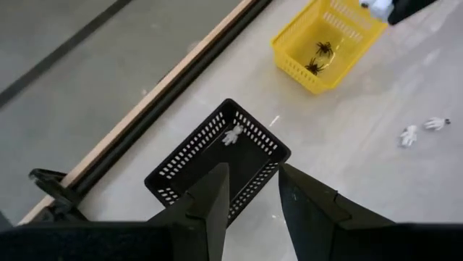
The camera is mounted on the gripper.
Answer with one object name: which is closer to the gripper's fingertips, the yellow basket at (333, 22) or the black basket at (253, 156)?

the black basket

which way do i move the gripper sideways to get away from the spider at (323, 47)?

left

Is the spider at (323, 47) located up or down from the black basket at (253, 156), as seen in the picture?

up

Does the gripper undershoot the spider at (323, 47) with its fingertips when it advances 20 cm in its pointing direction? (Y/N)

Y

